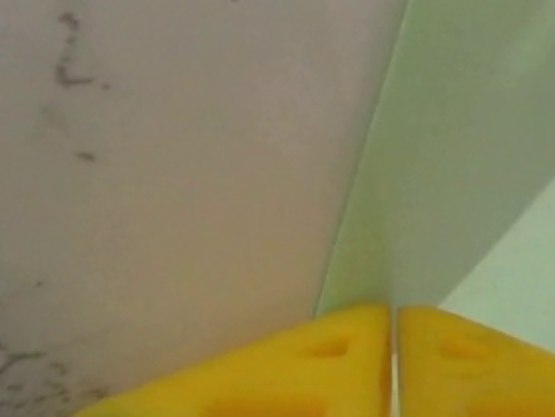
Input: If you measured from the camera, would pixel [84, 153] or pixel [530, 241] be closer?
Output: Pixel [84, 153].
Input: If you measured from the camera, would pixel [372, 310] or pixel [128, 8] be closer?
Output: Pixel [128, 8].
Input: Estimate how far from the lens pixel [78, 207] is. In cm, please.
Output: About 7.0 cm.
